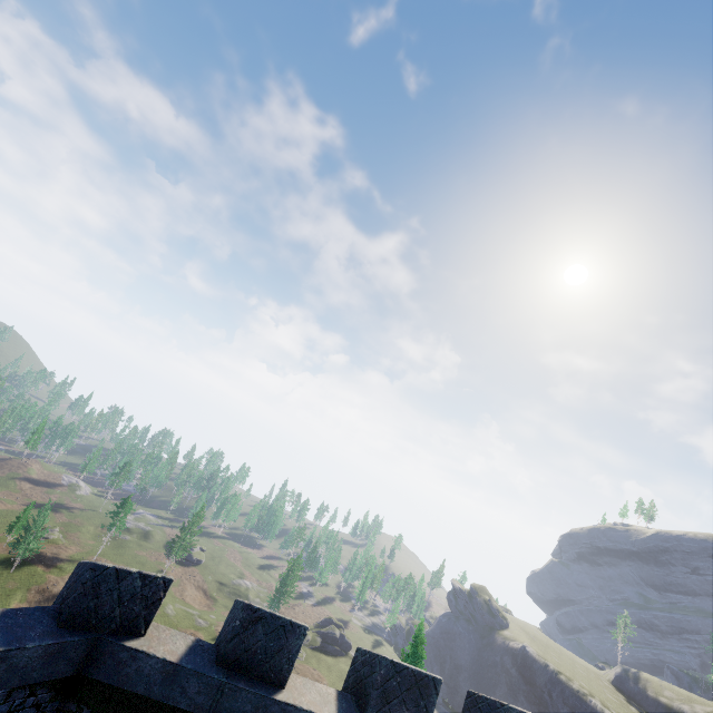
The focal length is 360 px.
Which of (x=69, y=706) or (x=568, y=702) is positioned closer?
(x=69, y=706)

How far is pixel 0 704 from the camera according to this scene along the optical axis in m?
4.85

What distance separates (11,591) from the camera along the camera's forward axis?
168 ft

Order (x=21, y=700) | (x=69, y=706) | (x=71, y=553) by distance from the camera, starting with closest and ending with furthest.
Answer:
(x=21, y=700) < (x=69, y=706) < (x=71, y=553)

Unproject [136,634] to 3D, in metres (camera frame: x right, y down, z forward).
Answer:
(-3.77, 4.77, 6.11)

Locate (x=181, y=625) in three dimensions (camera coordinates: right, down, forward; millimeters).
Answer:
(-29624, 45423, 60188)

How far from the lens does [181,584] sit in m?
74.2

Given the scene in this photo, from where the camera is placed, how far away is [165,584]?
6.38 m

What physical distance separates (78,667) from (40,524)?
69944 mm

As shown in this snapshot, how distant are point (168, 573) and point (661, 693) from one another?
106616 mm

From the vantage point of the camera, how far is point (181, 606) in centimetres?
6712

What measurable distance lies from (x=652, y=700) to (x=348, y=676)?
367 feet

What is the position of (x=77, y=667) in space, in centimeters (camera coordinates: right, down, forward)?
(-435, 485, 555)

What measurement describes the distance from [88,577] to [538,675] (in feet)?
325

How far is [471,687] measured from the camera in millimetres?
76750

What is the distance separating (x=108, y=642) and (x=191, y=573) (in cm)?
9235

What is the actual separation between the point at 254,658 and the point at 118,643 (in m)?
2.28

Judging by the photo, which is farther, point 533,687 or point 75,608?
point 533,687

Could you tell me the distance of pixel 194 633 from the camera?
59.2 metres

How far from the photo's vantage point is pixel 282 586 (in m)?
75.0

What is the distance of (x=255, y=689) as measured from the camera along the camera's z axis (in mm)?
6176

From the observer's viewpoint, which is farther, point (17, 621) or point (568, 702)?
point (568, 702)

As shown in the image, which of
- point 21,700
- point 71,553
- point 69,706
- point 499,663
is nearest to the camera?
point 21,700
